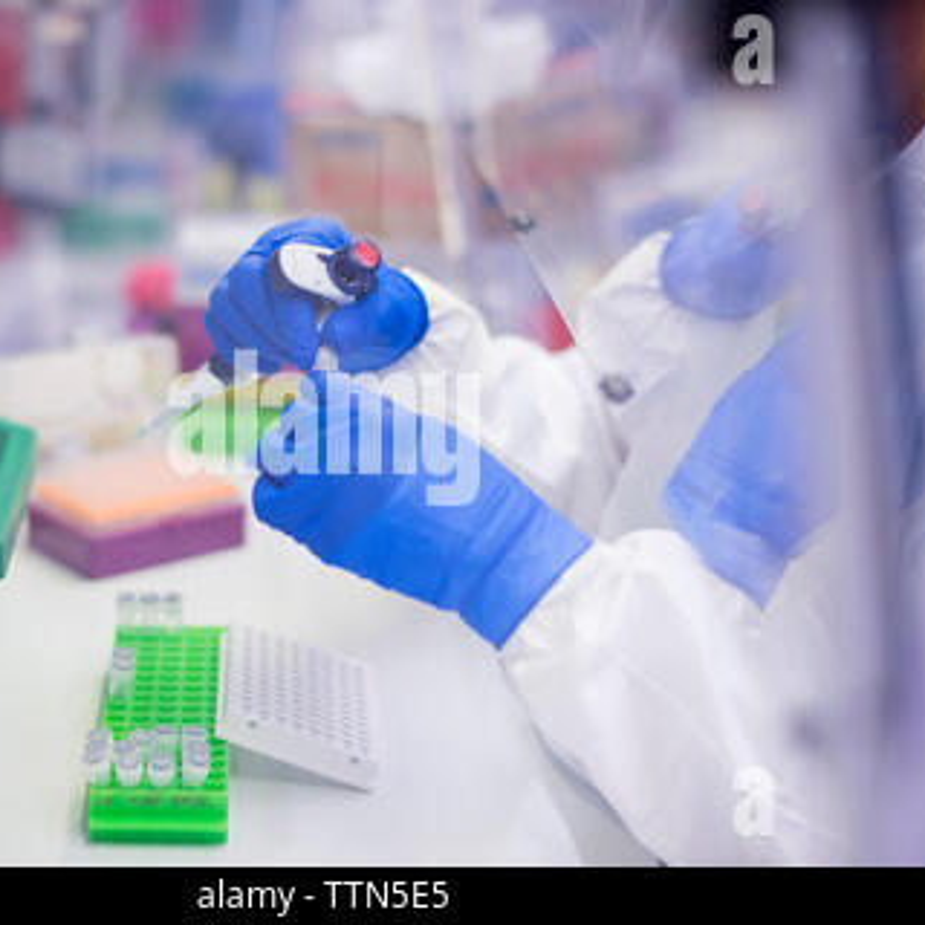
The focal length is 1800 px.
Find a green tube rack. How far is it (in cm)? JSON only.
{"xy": [169, 703], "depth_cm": 96.7}
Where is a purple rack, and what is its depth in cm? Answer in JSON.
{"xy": [134, 539], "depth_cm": 117.8}
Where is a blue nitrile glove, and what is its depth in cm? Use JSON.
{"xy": [411, 507], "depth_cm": 89.0}
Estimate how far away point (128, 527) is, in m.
1.18
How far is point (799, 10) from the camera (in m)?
0.69
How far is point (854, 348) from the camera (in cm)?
69.1
